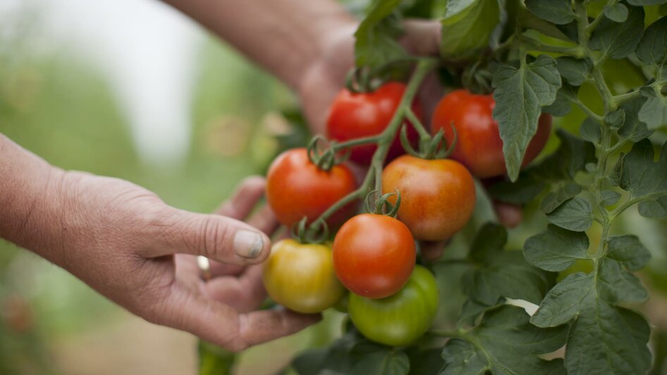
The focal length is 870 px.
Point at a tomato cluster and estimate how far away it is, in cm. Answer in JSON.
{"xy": [382, 237], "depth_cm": 51.3}
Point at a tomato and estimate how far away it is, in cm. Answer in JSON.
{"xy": [481, 133], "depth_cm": 55.7}
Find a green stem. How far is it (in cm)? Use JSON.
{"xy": [383, 142], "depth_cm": 58.0}
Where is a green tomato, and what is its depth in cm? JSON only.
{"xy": [398, 311], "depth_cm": 54.2}
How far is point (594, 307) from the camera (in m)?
0.47
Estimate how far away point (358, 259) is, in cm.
51.4
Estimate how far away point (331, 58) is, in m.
0.79
